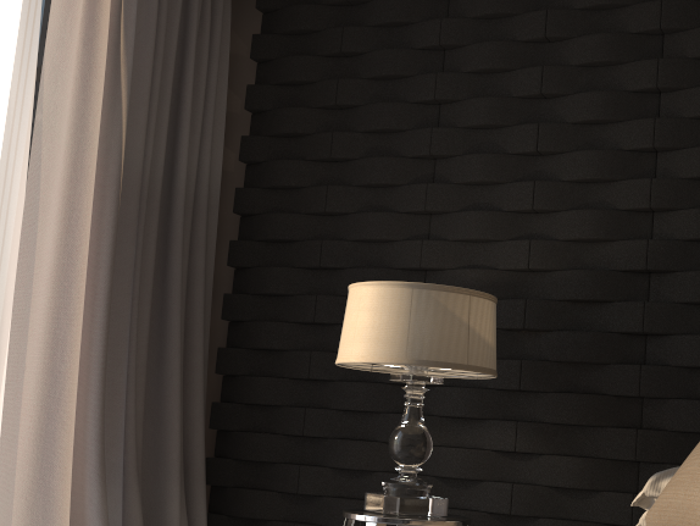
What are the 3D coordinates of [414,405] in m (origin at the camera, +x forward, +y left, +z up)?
(3.06, -0.18, -0.41)

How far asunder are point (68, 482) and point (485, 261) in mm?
1456

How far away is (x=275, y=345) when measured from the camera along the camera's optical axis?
3931 mm

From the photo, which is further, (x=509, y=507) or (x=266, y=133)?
(x=266, y=133)

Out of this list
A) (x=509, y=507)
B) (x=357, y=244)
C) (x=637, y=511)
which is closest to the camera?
(x=637, y=511)

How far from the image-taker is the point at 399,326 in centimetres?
291

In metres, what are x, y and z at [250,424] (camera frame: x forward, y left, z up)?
(3.96, 0.35, -0.58)

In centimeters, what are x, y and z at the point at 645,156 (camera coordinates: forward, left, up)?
(338, -95, 35)

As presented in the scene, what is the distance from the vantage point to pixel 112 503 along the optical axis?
351cm

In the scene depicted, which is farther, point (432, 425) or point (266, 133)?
point (266, 133)

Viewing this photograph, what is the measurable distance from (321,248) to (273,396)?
0.55 metres

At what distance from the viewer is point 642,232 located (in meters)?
3.35

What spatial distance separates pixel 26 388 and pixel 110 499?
1.53ft

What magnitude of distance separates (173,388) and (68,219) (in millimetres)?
695

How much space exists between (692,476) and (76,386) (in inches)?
76.8

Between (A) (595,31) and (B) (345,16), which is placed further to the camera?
(B) (345,16)

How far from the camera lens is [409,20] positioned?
3.90 m

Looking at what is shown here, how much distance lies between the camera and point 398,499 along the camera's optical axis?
9.62ft

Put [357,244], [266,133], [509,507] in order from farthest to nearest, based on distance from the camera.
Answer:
[266,133], [357,244], [509,507]

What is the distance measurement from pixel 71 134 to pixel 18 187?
0.26 m

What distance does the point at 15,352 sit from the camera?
325cm

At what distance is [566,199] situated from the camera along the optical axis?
3481mm

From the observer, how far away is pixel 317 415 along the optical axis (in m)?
3.79
